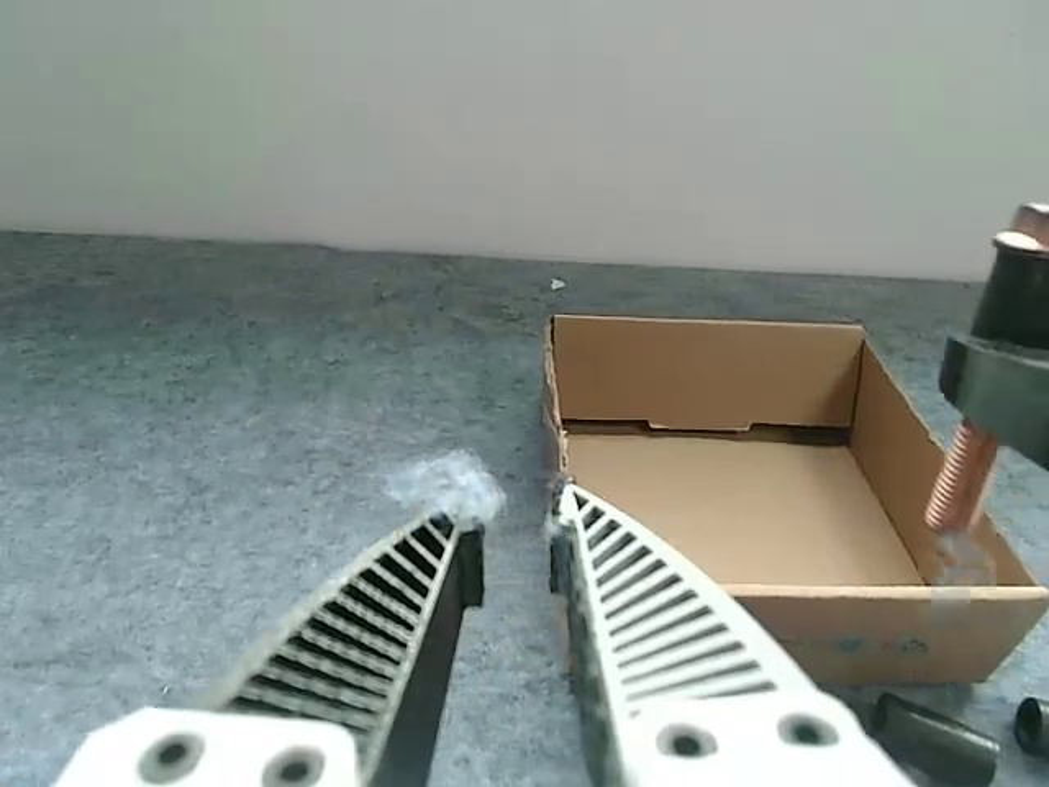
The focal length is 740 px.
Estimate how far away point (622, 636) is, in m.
0.092
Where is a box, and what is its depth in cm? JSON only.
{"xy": [705, 376], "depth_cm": 34.9}
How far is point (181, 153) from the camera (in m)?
0.443
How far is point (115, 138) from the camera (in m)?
0.436
